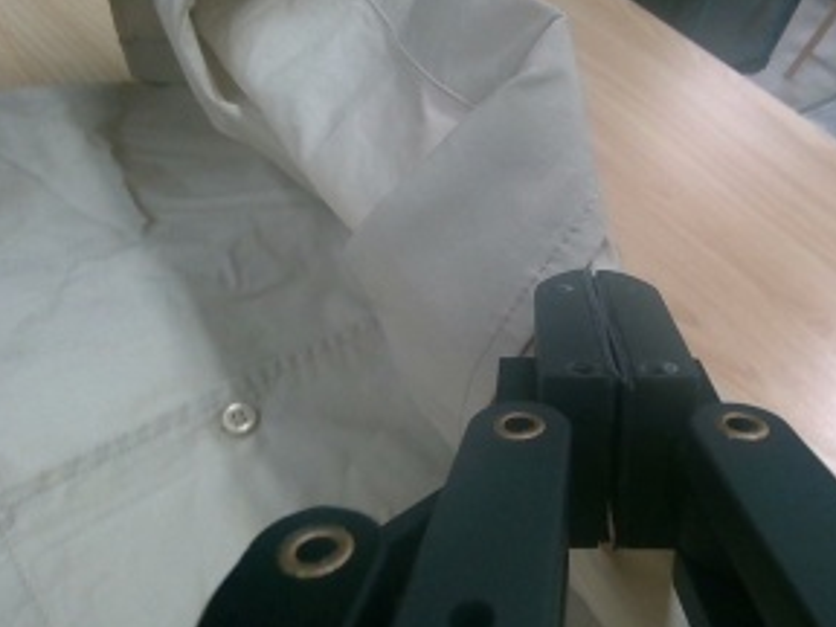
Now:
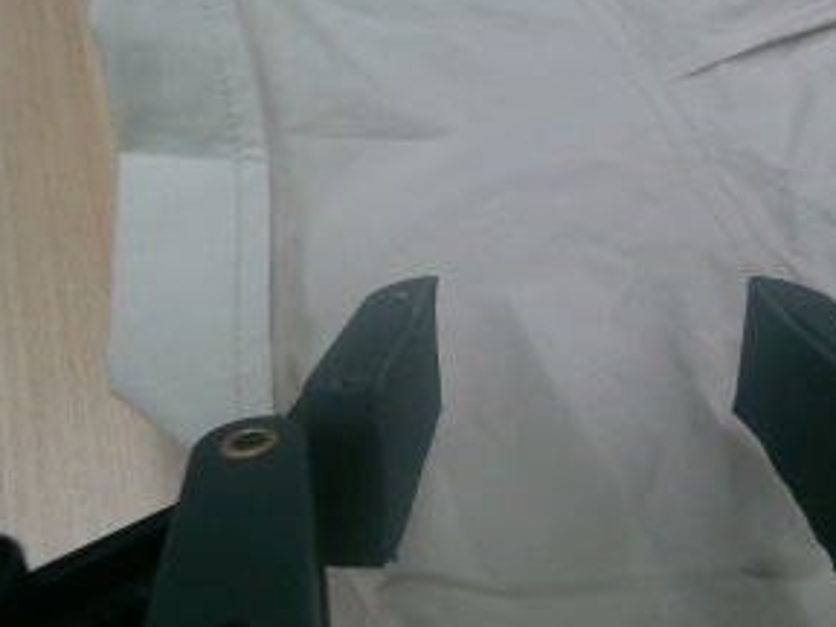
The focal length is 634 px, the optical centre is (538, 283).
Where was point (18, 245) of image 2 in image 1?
out of view
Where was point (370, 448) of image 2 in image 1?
on the gripper
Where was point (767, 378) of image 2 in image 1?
on the gripper
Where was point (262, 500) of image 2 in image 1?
on the gripper
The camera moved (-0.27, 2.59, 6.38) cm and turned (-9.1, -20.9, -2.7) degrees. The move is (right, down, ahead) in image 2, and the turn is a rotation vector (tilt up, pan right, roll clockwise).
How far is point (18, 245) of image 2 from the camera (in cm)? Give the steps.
Same point in image 1: out of view, so can't triangulate
Estimated depth ≈ 16.3 cm
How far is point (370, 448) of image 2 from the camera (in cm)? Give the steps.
Same point in image 1: it moves with the camera, so can't triangulate
Estimated depth ≈ 6.8 cm
